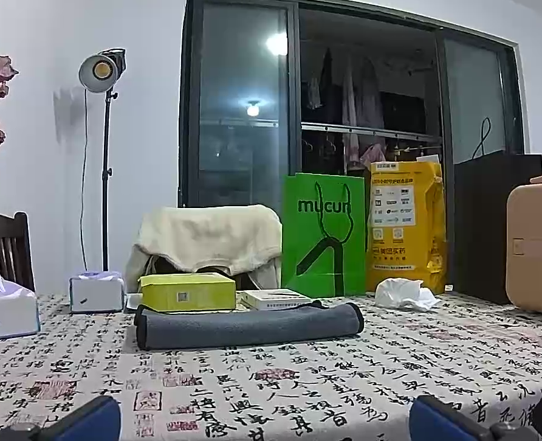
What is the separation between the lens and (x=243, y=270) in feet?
5.83

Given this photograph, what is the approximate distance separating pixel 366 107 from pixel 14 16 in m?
3.03

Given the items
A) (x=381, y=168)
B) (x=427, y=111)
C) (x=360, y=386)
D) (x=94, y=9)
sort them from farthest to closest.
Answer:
(x=427, y=111), (x=94, y=9), (x=381, y=168), (x=360, y=386)

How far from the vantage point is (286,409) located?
0.33m

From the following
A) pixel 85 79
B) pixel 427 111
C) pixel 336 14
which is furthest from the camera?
pixel 427 111

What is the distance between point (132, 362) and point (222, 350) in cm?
10.9

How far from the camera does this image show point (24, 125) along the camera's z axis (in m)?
1.48

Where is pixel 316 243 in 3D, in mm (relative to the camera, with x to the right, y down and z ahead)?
(97, 49, 977)

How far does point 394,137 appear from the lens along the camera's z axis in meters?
3.60

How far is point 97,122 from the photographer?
2.08 meters

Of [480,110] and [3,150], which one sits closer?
[3,150]

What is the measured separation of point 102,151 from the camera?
207.7 centimetres

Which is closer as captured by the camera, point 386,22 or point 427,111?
point 386,22

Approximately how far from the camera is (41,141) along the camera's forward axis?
1718 mm

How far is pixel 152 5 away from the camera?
2.35 metres

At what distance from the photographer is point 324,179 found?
0.99m

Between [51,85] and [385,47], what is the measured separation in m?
2.92

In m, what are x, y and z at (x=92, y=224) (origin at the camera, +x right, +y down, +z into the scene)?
(-0.839, 0.003, 2.034)

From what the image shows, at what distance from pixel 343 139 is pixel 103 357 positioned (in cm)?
339.1

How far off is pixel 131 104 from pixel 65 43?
0.51 metres

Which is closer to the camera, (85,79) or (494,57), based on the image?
(85,79)

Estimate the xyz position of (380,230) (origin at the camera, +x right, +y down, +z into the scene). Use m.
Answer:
(0.251, 0.019, 1.024)

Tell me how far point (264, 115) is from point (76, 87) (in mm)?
1052
